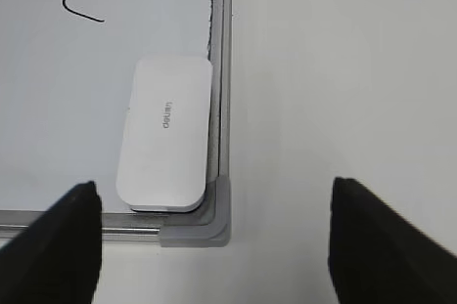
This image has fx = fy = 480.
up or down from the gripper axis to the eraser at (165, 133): down
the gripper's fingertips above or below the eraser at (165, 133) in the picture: below
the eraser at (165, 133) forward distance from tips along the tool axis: 22.4 cm
